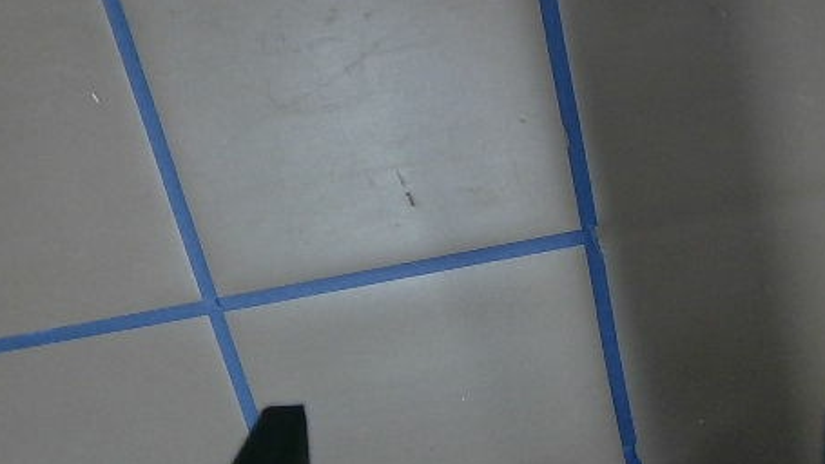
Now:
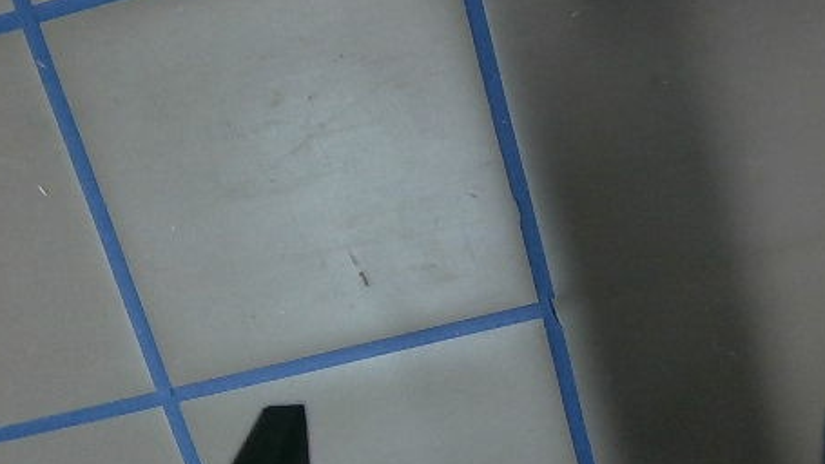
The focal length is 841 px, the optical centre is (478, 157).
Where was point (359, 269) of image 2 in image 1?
[406, 189]
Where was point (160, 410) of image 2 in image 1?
[206, 319]
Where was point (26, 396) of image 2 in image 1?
[75, 299]
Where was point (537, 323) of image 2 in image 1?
[579, 250]
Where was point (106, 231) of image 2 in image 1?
[157, 140]
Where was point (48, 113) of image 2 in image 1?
[103, 20]
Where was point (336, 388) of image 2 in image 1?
[379, 304]
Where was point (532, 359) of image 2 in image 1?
[572, 285]
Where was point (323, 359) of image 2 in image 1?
[367, 276]
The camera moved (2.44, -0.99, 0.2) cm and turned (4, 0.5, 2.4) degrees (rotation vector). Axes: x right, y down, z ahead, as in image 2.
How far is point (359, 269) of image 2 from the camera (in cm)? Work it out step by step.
Match in image 1: (406, 189)
Lens distortion: small
Without the rotation = (406, 189) rotated by (-4, -0.5, -2.4) degrees = (401, 251)
Disparity in x = 401 - 359 = 42 px
Pixels from centre = 401 - 478 = -77 px
Depth = (focal length * move right - pixels from centre * move ahead) / disparity = (841 * 2.44 - (-77) * 0.2) / 42 = (2052.04 - (-15.4)) / 42 = 2067.44 / 42 = 49.2 cm
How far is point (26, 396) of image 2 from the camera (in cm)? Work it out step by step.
Match in image 1: (75, 299)
Lens distortion: small
Without the rotation = (75, 299) rotated by (-4, -0.5, -2.4) degrees = (67, 378)
Disparity in x = 67 - 26 = 41 px
Pixels from centre = 67 - 478 = -411 px
Depth = (focal length * move right - pixels from centre * move ahead) / disparity = (841 * 2.44 - (-411) * 0.2) / 41 = (2052.04 - (-82.2)) / 41 = 2134.24 / 41 = 52.1 cm
